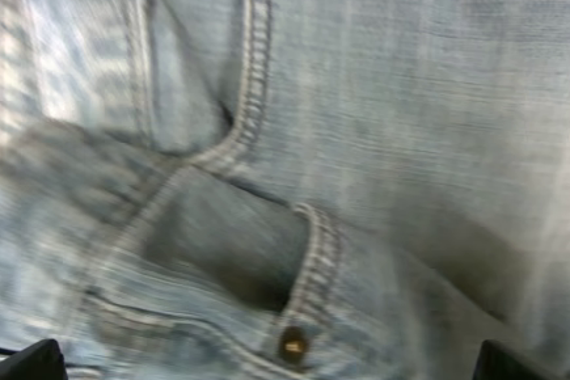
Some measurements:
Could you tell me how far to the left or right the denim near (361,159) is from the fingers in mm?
Should be 41 millimeters to the right.
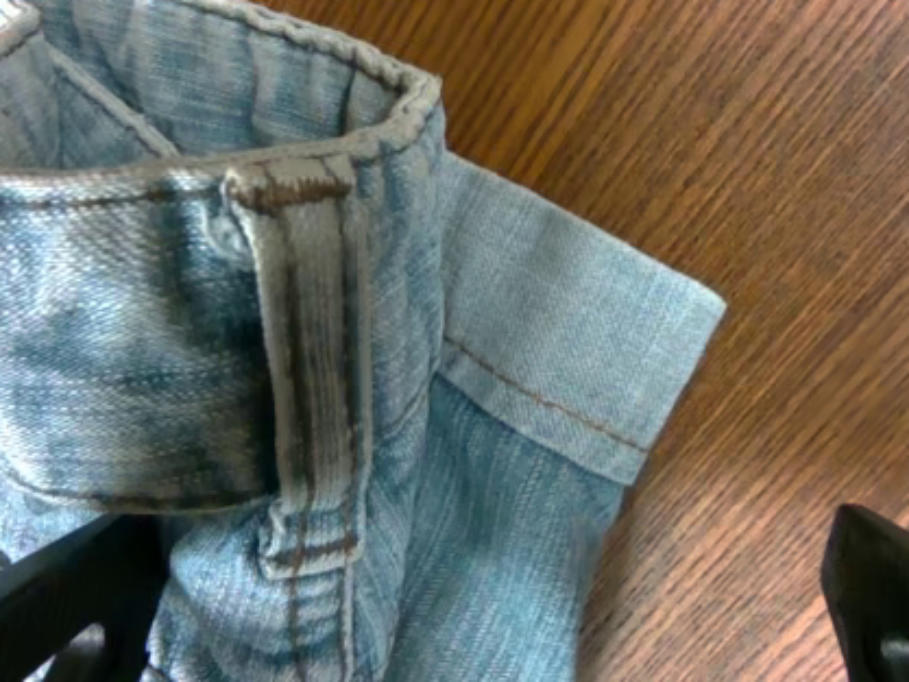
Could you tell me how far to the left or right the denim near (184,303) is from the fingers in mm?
Should be 30 millimeters to the left.
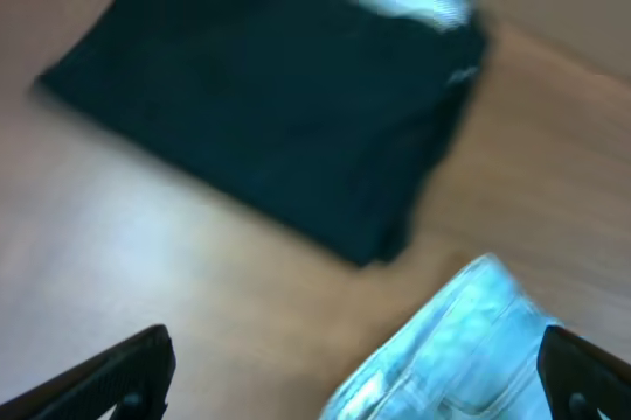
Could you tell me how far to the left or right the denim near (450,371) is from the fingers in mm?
Should be 72 millimeters to the right.
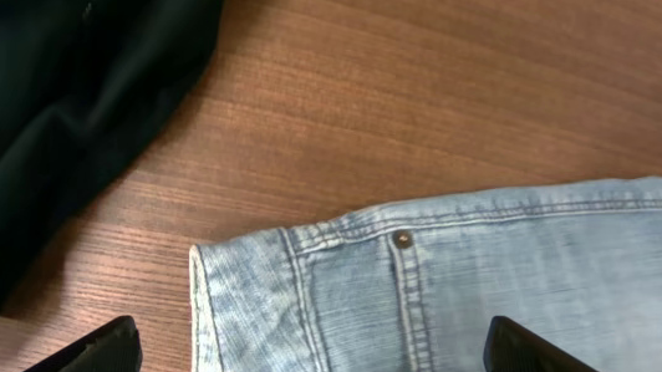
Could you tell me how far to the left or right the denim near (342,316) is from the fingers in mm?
Should be 13 millimeters to the right.
